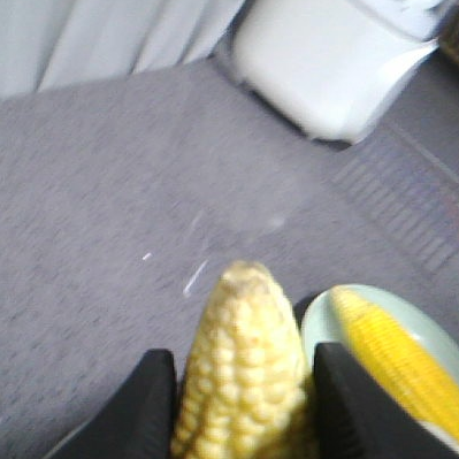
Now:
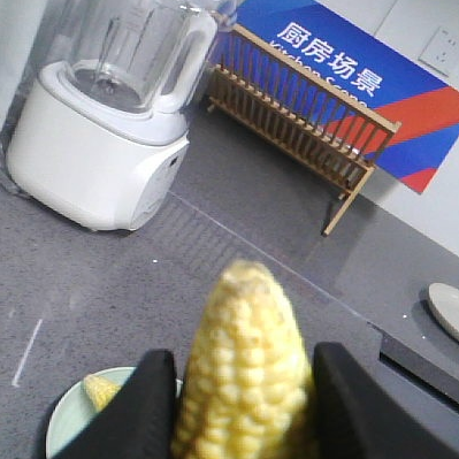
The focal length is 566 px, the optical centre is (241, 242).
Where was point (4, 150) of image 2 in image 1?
[231, 37]
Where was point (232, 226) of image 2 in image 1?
[442, 161]
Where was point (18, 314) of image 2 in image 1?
[249, 209]
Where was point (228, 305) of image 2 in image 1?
moved
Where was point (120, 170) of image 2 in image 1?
[365, 67]
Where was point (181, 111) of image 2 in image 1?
[435, 11]
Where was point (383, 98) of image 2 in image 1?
out of view
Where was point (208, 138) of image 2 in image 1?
hidden
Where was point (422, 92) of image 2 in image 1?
out of view
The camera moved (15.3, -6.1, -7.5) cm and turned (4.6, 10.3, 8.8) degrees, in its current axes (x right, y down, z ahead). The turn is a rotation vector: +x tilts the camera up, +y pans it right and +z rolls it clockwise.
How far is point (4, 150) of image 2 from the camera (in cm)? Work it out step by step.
Match in image 1: (231, 37)
Lens distortion: small
Corrected for the turn = (231, 37) rotated by (-4.6, -10.3, -8.8) degrees = (102, 94)
Shift in x = 102 - 4 = 98 px
Pixels from centre = 102 - 241 = -139 px
Depth = (focal length * move right - pixels from centre * move ahead) / shift = (566 * 15.3 - (-139) * (-7.5)) / 98 = (8659.8 - 1042.5) / 98 = 7617.3 / 98 = 77.7 cm
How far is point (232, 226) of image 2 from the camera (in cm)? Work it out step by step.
Match in image 1: (442, 161)
Lens distortion: small
Corrected for the turn = (442, 161) rotated by (-4.6, -10.3, -8.8) degrees = (322, 189)
Shift in x = 322 - 232 = 90 px
Pixels from centre = 322 - 241 = 81 px
Depth = (focal length * move right - pixels from centre * move ahead) / shift = (566 * 15.3 - 81 * (-7.5)) / 90 = (8659.8 - (-607.5)) / 90 = 9267.3 / 90 = 103.0 cm
